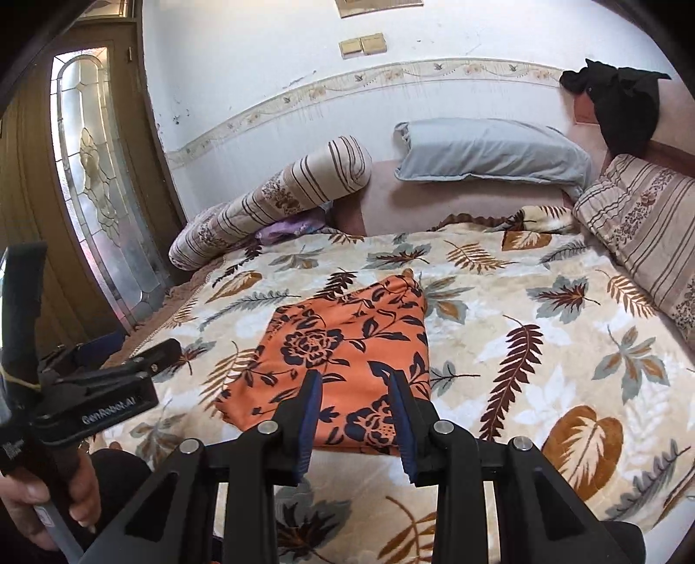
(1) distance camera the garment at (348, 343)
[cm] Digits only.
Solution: 32.0
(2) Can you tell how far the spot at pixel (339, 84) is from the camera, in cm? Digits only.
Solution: 75.8
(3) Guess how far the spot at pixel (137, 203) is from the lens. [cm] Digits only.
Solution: 84.9
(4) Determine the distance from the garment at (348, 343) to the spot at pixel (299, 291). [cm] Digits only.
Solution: 29.1
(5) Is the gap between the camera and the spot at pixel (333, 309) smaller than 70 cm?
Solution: yes
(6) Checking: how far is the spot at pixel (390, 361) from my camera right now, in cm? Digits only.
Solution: 28.2
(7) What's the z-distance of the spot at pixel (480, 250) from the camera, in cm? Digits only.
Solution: 56.5
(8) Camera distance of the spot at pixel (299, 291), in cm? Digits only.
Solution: 57.8
